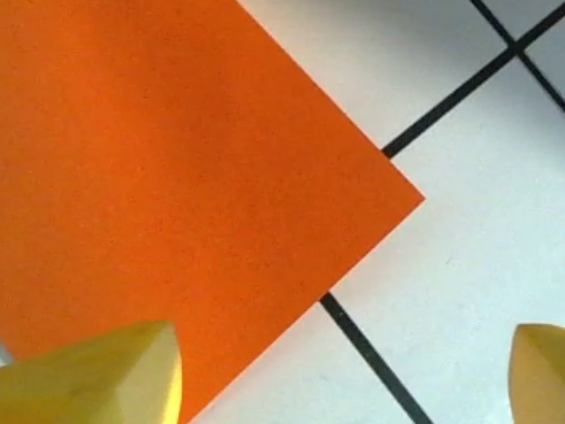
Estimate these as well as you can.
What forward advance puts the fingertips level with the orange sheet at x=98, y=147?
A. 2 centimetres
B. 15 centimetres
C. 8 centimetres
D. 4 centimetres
C. 8 centimetres
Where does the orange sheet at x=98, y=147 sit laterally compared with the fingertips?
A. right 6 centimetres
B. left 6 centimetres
B. left 6 centimetres
